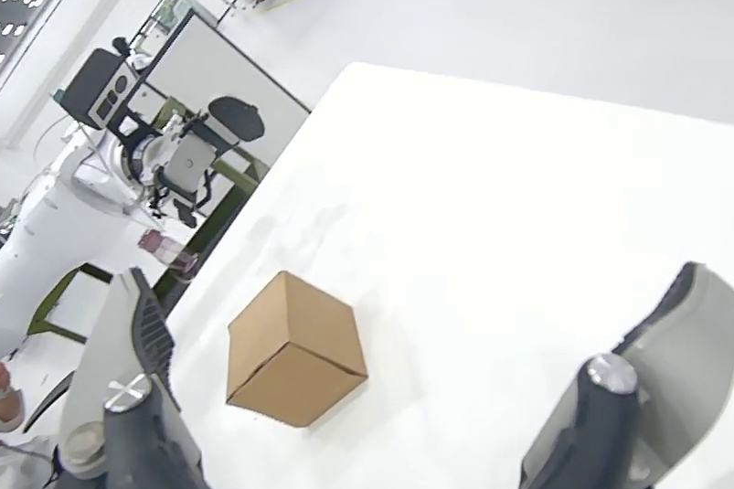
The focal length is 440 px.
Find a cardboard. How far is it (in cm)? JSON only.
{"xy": [294, 349], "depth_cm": 31.8}
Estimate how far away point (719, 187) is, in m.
0.223
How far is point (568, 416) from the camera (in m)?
0.075
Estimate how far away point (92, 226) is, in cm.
55.0
